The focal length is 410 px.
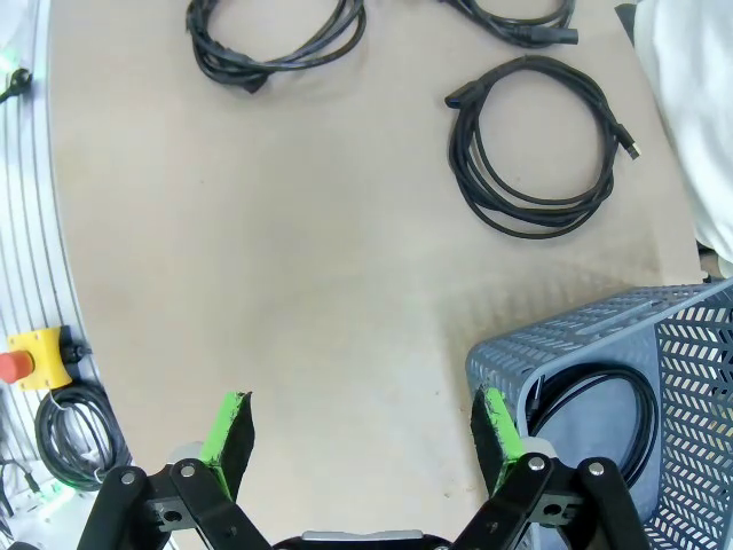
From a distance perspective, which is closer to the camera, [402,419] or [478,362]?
[478,362]

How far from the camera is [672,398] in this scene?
0.320 m

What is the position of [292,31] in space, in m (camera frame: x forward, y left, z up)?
(0.308, 0.063, 0.218)

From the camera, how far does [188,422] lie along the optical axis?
312mm

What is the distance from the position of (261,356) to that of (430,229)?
0.543ft

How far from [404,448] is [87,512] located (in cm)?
44.7

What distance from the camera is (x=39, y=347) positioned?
38.3 centimetres

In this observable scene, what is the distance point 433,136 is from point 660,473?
0.432 meters

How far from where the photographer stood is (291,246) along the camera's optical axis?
1.031ft

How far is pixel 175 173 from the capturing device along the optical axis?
0.305 meters

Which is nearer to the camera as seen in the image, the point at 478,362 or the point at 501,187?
the point at 478,362

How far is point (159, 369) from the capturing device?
0.310 metres

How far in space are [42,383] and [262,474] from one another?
1.025 ft

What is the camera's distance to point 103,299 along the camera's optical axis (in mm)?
304

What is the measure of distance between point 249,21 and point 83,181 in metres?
0.204

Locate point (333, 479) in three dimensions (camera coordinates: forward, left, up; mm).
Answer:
(323, 27, -164)

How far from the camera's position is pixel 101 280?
0.303 m

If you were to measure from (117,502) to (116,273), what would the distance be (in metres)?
0.282

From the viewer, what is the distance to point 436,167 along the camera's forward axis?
0.320 metres

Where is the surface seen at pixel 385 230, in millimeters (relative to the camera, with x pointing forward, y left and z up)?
(319, -15, 41)

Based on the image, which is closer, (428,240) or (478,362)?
(478,362)
